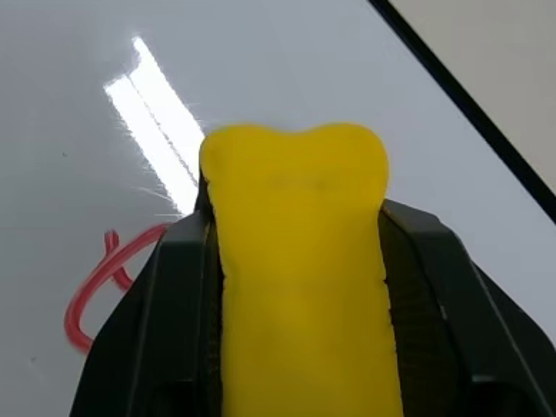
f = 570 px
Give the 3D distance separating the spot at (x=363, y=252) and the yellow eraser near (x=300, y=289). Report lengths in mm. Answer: 13 mm
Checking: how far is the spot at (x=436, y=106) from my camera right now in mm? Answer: 137 mm
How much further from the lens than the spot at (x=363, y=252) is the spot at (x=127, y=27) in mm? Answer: 49 mm
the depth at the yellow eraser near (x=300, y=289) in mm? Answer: 86 mm
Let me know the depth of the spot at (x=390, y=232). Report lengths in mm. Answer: 89 mm
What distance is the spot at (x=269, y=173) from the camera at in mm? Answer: 96 mm
